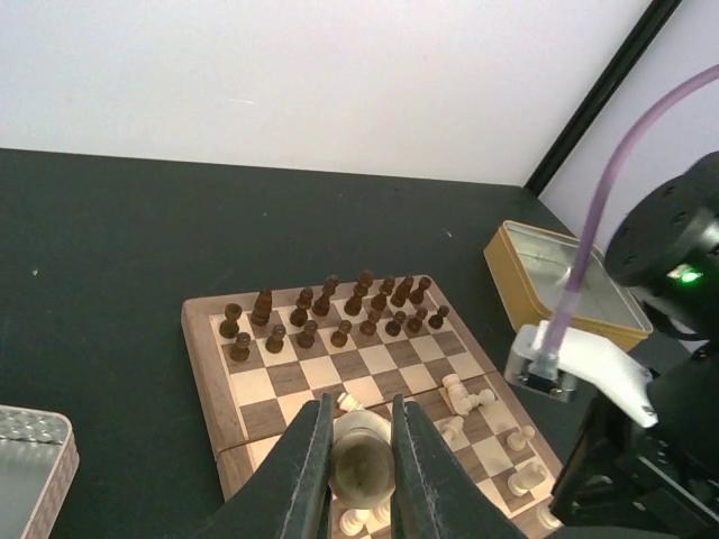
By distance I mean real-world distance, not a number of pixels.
Q1. dist point 447,61 to point 497,118?
A1. Just about 17.3 centimeters.

Q2. What's the distance to point 447,61 from the camera position?
A2. It's about 66.1 centimeters away.

Q3. Distance from camera: which is greater, point 285,304 or point 240,121?
A3. Farther: point 240,121

Q4. What's the depth of point 497,118 in this frame?
A4. Approximately 78.5 centimeters.

Q5. Checking: how far is point 397,118 from my camera right now?
A5. I'd estimate 70.1 centimeters.

Q6. So how far is point 285,304 from point 240,121?
A6. About 30.9 centimeters apart.

